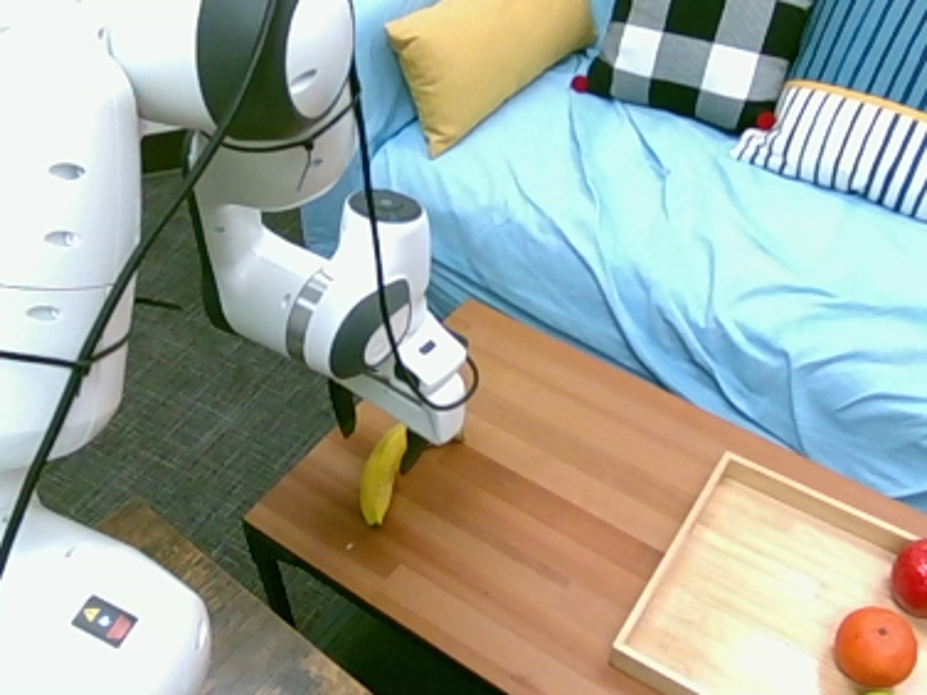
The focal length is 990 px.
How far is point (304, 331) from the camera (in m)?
0.864
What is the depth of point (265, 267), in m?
0.875
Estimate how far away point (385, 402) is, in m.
1.055
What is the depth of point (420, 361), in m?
0.976
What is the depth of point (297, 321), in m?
0.864
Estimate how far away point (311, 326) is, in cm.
86.0
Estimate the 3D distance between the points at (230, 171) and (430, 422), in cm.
39.4
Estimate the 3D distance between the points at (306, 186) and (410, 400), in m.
0.389
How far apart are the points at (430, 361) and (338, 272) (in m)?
0.154
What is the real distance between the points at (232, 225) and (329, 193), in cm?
14.1
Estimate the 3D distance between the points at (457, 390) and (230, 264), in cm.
27.8
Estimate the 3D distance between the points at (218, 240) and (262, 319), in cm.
8.8
